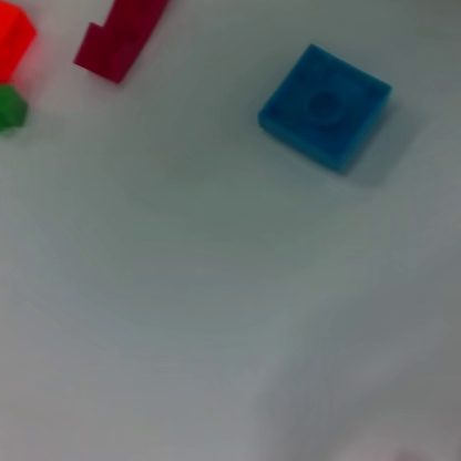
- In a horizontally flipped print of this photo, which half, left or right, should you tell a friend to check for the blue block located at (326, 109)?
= left
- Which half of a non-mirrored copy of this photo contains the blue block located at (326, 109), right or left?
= right
